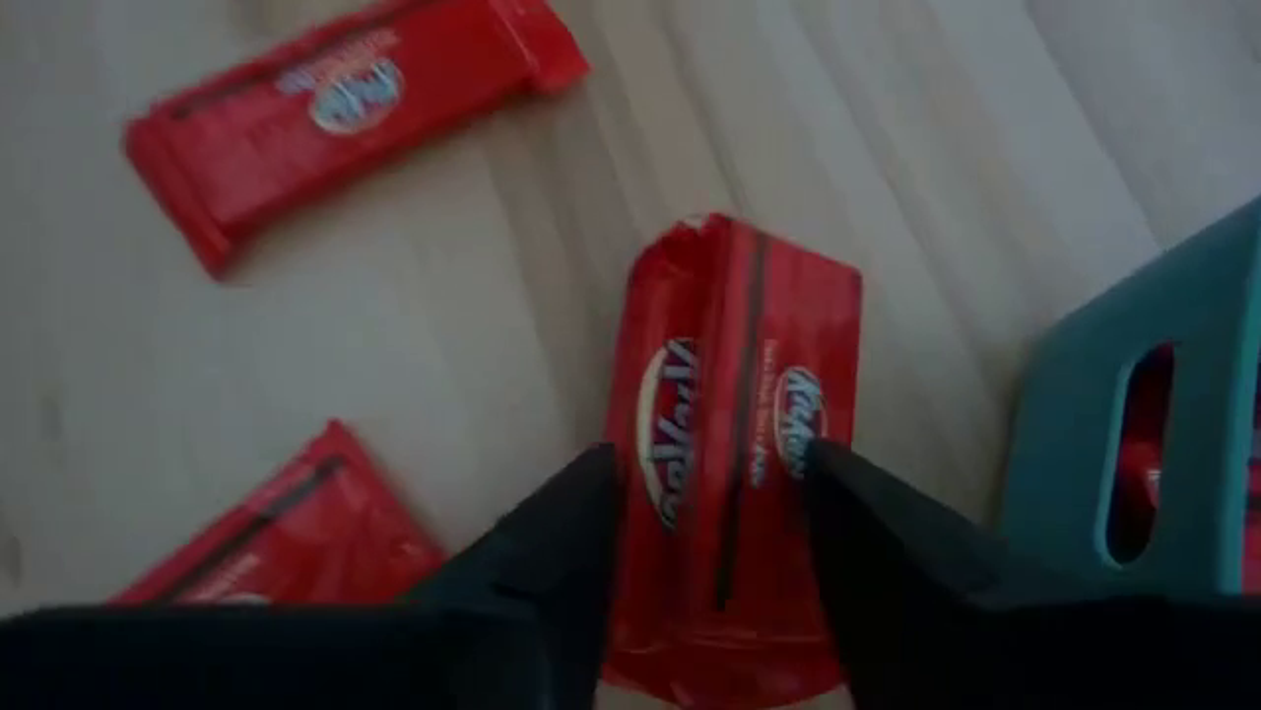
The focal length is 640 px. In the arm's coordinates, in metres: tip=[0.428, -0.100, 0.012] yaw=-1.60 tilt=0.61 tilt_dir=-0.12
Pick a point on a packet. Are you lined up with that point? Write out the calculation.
Packet: pixel (720, 425)
Where the gripper would land if lowered vertically: (696, 467)
Gap right in the image ≈ 0.002 m
Gap up in the image ≈ 0.005 m
Image right, in the arm's axes = (cos(yaw), sin(yaw)) = (cos(-1.60), sin(-1.60)) = (-0.029, -1.000)
Image up, in the arm's axes = (-sin(yaw), cos(yaw)) = (1.000, -0.029)
Move = gap right × image right + gap up × image up = 0.002 × (-0.029, -1.000) + 0.005 × (1.000, -0.029) = (0.005, -0.002) m
Target = tip + move = (0.428, -0.100) + (0.005, -0.002) = (0.433, -0.102) m
Distance to move = √(0.005² + (-0.002)²) = 0.005 m
Lined up (within 0.02 m)? 0.005 < 0.02, so yes
